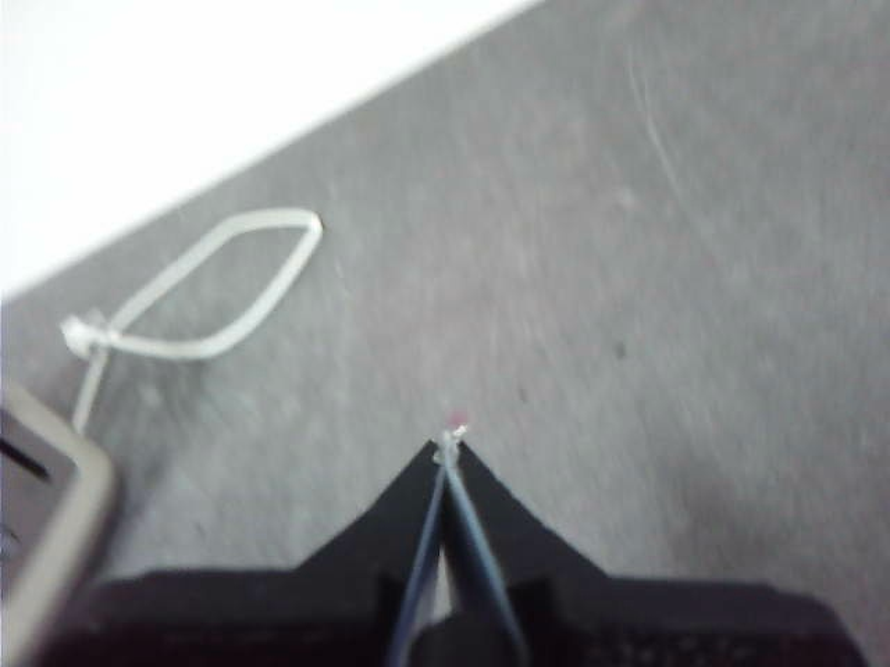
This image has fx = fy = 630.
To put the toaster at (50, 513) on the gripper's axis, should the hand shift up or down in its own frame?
down

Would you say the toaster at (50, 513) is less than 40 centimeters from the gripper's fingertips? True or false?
true

